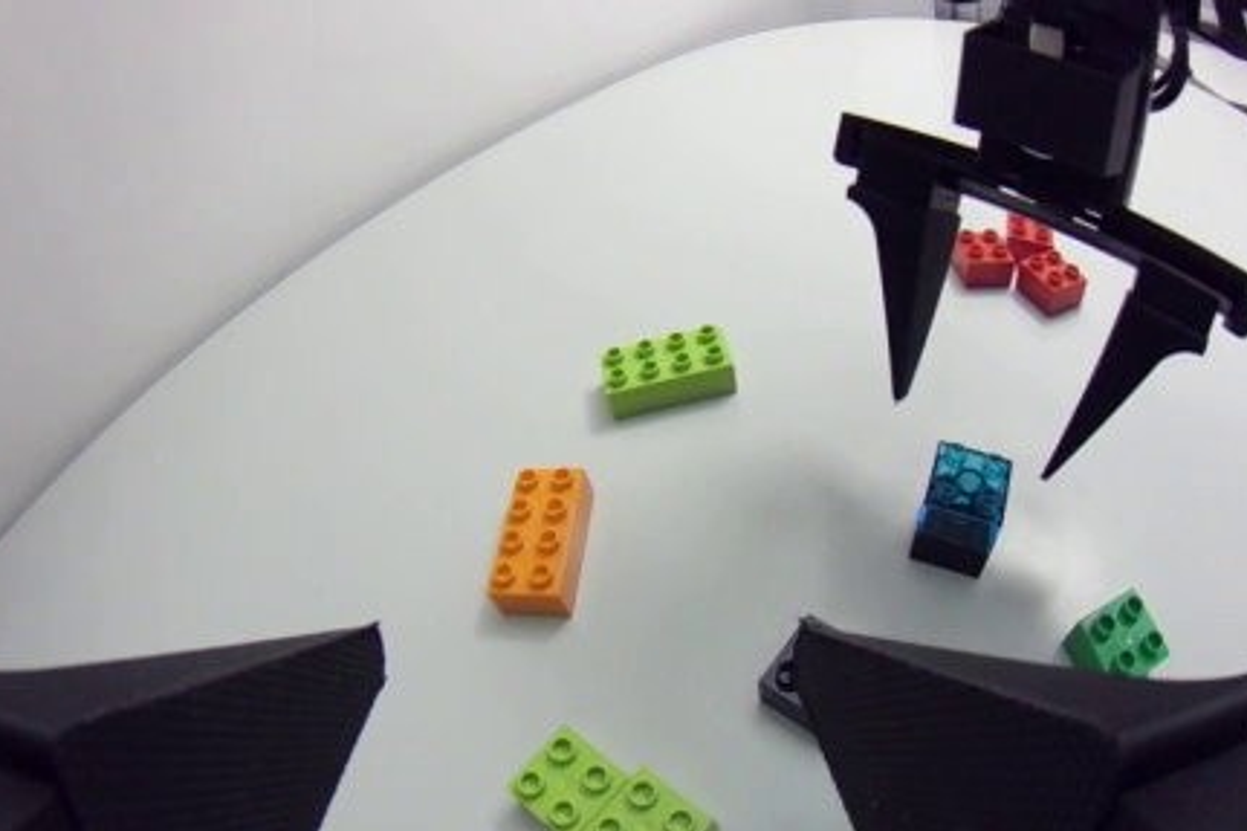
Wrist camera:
### In image coordinates where y increases downward, which object has the bigger y value: the lime six-stud brick seen at 675,372 or the long orange plastic brick seen at 533,580? Format: JSON
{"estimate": "the long orange plastic brick"}

### Suppose the image is rotated 180 degrees. Which of the long orange plastic brick seen at 533,580 or the lime six-stud brick seen at 675,372 would end up nearer the top edge? Format: JSON
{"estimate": "the long orange plastic brick"}

